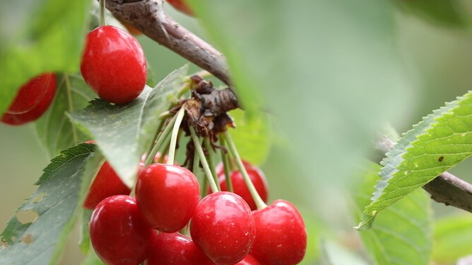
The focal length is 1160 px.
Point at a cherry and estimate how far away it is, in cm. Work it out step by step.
Location: (113, 64)
Edge pixels: (98, 26), (129, 101)
Size in pixels = √((129 − 98)² + (101 − 26)²) = 81 px
Actual size ≈ 1.8 cm
Distance from the camera = focal length × actual size ÷ size in pixels = 1160 × 1.8 ÷ 81 = 25.8 cm
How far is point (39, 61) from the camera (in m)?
0.217
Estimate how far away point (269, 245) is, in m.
0.268
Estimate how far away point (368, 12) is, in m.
0.188
